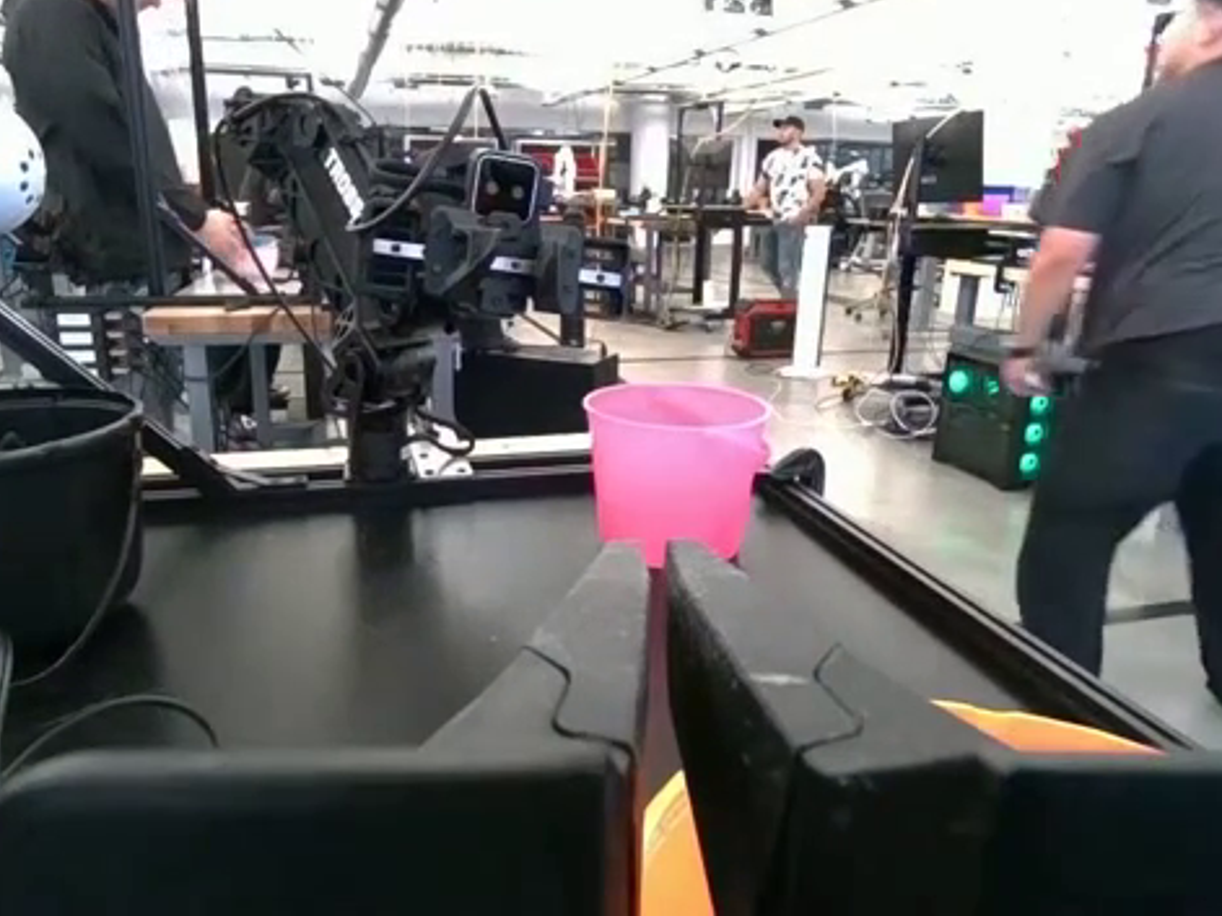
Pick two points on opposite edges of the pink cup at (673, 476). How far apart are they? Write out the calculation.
True size ≈ 11.8 cm
Edge pixels: (595, 476), (753, 476)
Size in the image = 753 − 595 = 158 px
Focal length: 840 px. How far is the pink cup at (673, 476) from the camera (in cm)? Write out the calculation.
Depth = focal length × true size / size in the image = 840 × 11.8 / 158 = 62.7 cm
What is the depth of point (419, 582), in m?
0.602
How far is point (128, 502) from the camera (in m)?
0.526
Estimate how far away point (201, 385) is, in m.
2.210
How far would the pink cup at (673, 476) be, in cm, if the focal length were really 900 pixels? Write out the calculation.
Depth = focal length × true size / size in the image = 900 × 11.8 / 158 = 67.2 cm
